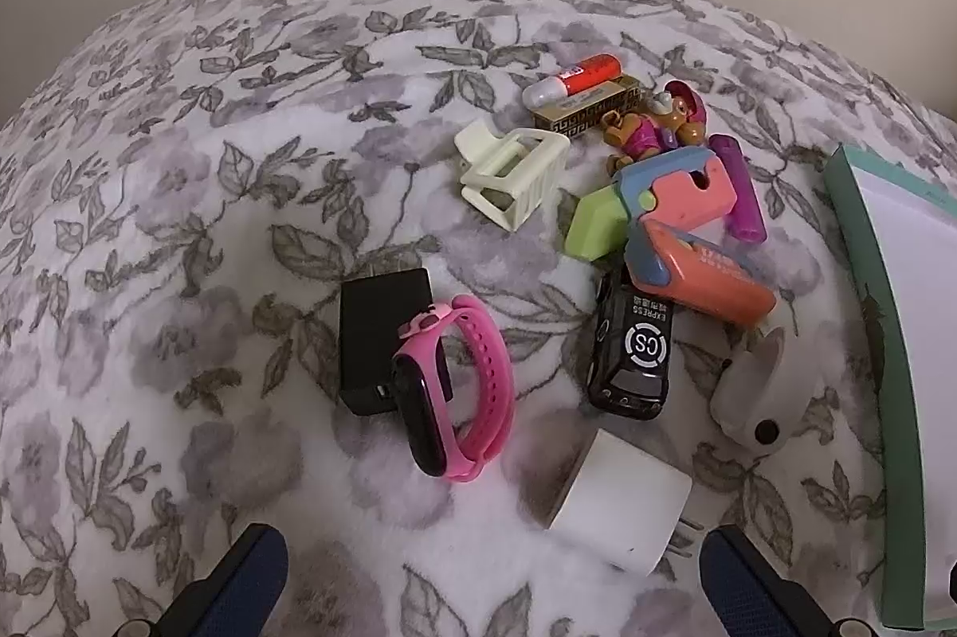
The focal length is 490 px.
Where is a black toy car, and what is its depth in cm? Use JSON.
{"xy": [627, 382], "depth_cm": 18.3}
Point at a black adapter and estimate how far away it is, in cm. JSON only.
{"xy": [383, 303], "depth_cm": 18.9}
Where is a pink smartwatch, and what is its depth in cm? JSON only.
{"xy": [441, 454], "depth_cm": 16.5}
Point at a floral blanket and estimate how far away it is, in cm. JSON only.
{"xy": [109, 371], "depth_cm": 20.6}
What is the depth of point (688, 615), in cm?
17.3
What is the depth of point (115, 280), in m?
0.225
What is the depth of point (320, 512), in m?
0.186
